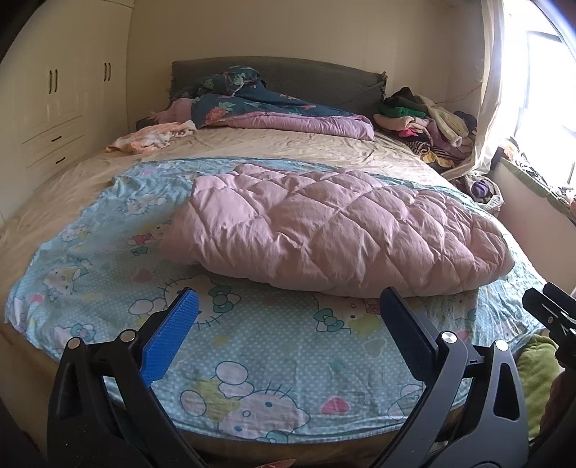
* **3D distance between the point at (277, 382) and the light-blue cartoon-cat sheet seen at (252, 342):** 6 centimeters
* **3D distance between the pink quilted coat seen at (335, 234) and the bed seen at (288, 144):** 84 centimeters
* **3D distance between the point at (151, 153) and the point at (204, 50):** 175 centimeters
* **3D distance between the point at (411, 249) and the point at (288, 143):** 89 centimeters
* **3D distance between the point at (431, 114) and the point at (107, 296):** 229 centimeters
